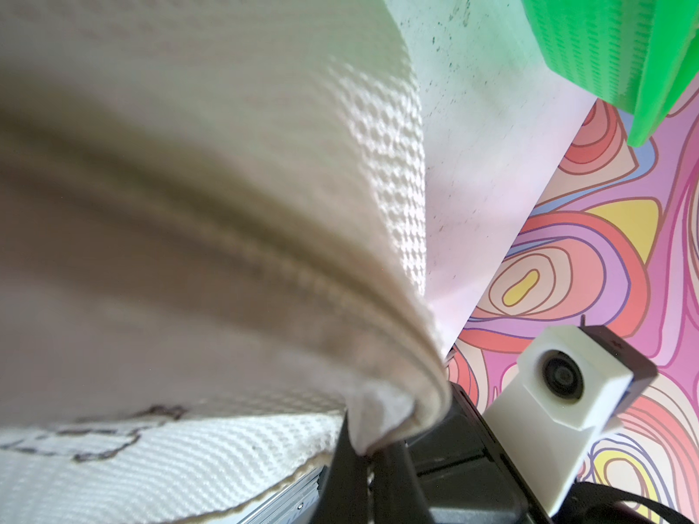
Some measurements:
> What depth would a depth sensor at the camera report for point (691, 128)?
Approx. 0.398 metres
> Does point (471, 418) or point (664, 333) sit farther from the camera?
Point (664, 333)
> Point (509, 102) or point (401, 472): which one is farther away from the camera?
Point (509, 102)
